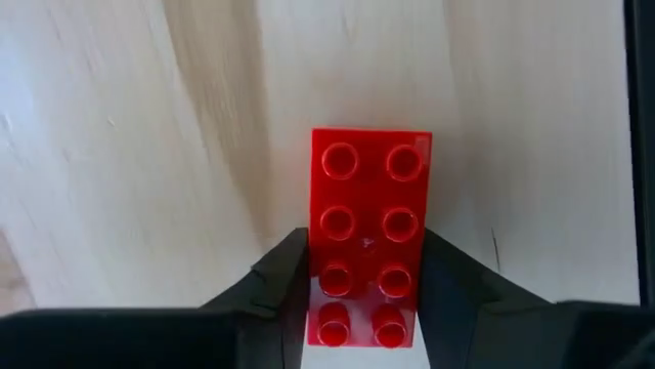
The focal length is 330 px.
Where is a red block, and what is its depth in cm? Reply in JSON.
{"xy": [369, 163], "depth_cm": 8.5}
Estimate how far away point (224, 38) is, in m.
0.107
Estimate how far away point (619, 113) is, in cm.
10.9
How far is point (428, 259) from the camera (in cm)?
8.5
